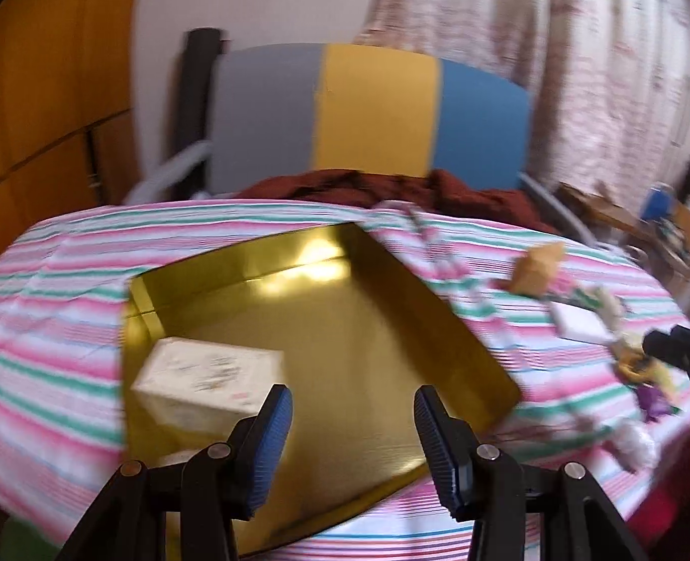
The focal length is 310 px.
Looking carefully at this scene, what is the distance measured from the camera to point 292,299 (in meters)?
0.332

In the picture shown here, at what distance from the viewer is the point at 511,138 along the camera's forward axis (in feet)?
3.017

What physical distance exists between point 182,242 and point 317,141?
0.670 metres

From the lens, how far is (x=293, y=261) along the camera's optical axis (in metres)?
0.364

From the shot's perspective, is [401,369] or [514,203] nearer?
[401,369]

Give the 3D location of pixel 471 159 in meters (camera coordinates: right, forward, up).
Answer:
(0.430, 0.952, 0.427)

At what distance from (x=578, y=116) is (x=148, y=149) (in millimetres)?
1853

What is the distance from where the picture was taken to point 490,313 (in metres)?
0.329

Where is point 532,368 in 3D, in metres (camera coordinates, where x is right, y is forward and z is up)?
(0.201, 0.277, -0.090)

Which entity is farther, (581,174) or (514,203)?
(581,174)

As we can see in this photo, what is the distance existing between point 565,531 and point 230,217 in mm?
512

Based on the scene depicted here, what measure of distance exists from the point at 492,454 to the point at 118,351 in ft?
1.093

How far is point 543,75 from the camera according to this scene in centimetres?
81.5

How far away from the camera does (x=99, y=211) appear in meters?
0.497

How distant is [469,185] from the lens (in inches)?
39.19

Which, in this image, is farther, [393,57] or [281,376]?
[393,57]

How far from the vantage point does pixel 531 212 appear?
56.8cm

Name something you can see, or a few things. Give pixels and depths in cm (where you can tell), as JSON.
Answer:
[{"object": "cream carton", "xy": [204, 380], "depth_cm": 18.2}, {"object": "gold tray", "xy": [359, 340], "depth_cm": 29.4}, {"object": "dark red cloth", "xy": [399, 192], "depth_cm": 86.0}, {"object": "striped tablecloth", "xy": [58, 319]}]
